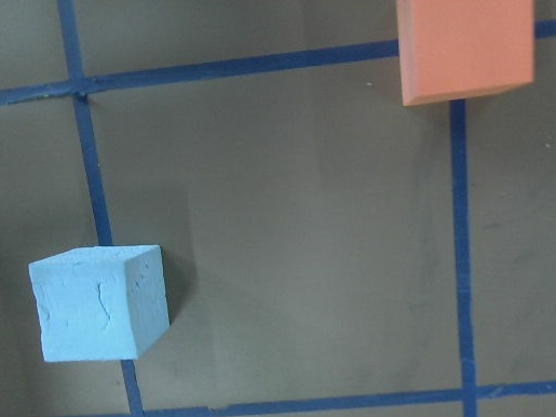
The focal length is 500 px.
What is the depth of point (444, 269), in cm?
33.6
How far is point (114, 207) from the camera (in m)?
0.34
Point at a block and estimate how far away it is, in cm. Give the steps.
Location: (100, 297)
Endpoints: (37, 311), (165, 296)
Apparent span = sqrt((165 - 37)**2 + (311 - 296)**2) = 129 px
True span ~ 7.8 cm
Depth = focal length * true span / apparent span = 500 * 7.8 / 129 = 30.2 cm
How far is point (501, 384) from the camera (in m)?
0.35
